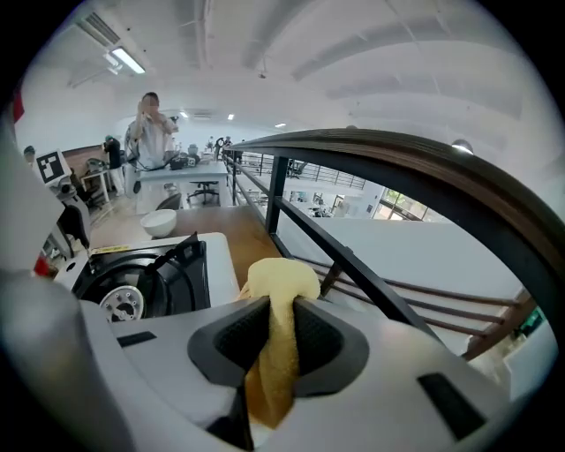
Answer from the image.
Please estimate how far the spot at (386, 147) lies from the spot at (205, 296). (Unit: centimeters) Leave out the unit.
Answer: 28.6
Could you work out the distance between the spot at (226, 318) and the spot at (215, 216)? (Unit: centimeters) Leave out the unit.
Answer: 41.7
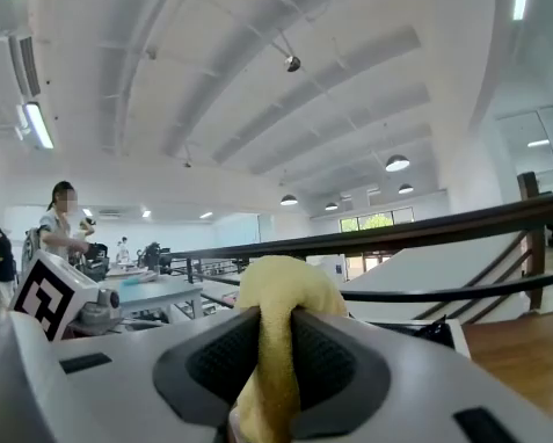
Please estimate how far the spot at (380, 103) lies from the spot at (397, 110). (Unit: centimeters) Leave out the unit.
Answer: 43.9
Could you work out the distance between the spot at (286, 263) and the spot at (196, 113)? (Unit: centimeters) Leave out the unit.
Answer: 404.3
